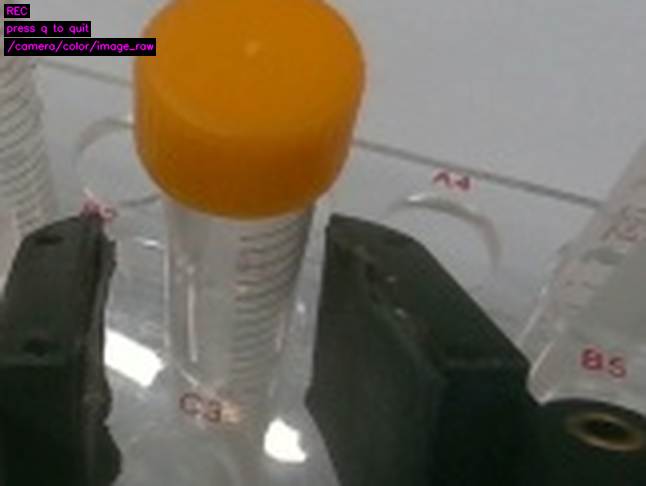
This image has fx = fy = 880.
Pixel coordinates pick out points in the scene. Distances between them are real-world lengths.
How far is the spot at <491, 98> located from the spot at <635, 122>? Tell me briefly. I'd say 3.7 cm.
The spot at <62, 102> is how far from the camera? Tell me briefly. Roughly 13.8 cm.
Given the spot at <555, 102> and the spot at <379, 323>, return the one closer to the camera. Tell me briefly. The spot at <379, 323> is nearer the lens.
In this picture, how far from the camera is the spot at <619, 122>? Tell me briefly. It's about 25.0 cm away.
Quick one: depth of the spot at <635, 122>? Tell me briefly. It's about 25.0 cm away.
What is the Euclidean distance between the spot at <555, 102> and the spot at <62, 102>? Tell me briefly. Around 15.4 cm, point to point.
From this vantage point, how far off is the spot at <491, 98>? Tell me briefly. About 24.9 cm.
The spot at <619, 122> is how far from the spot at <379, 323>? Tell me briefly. Approximately 18.4 cm.
